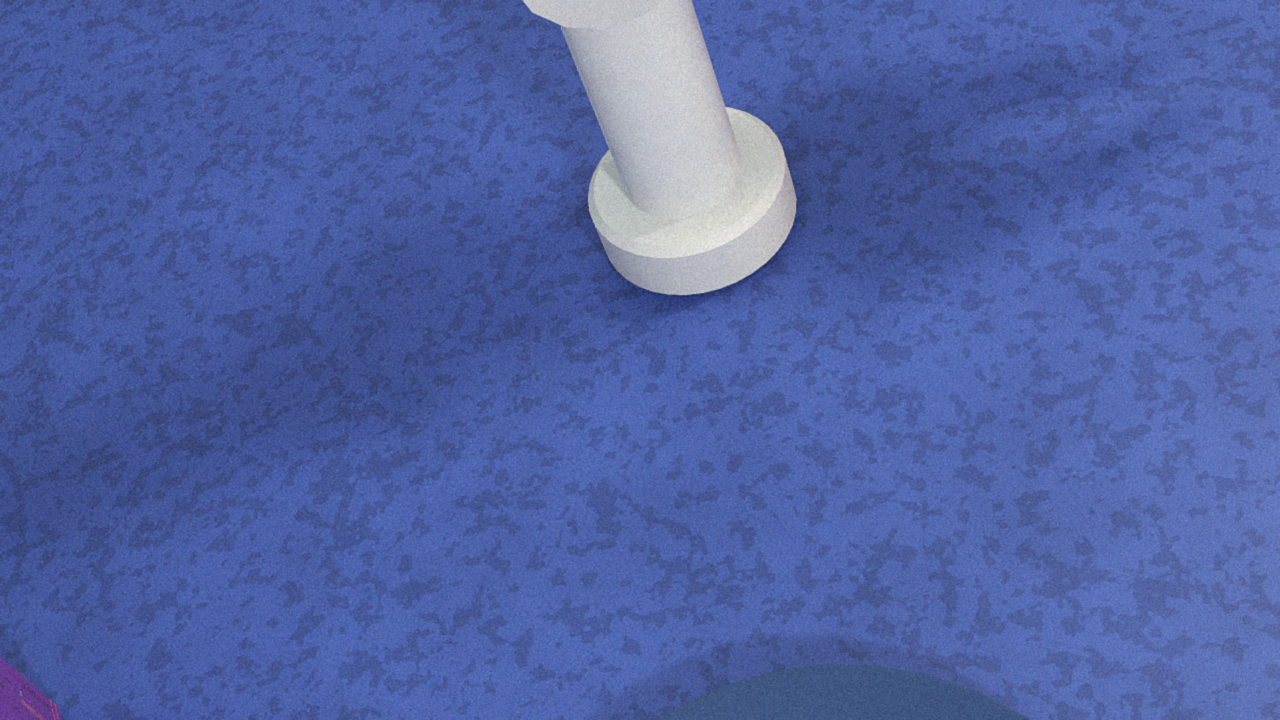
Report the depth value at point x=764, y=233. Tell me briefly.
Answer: Approximately 810 mm.
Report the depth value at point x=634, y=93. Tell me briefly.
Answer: Approximately 748 mm.
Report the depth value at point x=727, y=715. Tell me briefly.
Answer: Approximately 669 mm.
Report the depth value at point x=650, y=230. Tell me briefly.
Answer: Approximately 810 mm.
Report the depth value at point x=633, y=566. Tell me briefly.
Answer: Approximately 745 mm.
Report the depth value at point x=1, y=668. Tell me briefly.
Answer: Approximately 737 mm.
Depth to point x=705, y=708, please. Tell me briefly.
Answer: About 671 mm.
